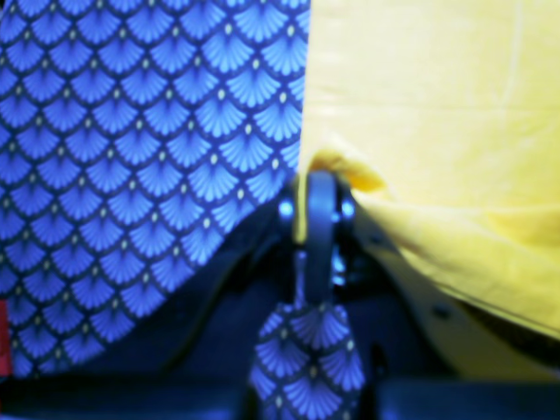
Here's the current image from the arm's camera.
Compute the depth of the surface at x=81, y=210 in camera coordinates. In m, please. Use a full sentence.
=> The z-distance from the camera to the surface at x=81, y=210 is 0.224 m.
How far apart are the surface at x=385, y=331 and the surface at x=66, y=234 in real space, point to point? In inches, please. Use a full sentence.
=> The 3D distance between the surface at x=385, y=331 and the surface at x=66, y=234 comes to 9.0 in.
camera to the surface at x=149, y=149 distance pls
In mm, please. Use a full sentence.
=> The estimated depth of the surface at x=149, y=149 from the camera is 211 mm.
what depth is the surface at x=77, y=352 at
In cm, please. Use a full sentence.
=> The surface at x=77, y=352 is at a depth of 22.3 cm.
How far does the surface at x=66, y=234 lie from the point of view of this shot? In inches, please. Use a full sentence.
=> From where the picture was taken, the surface at x=66, y=234 is about 9.0 in away.
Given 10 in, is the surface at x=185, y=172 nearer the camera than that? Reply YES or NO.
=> YES
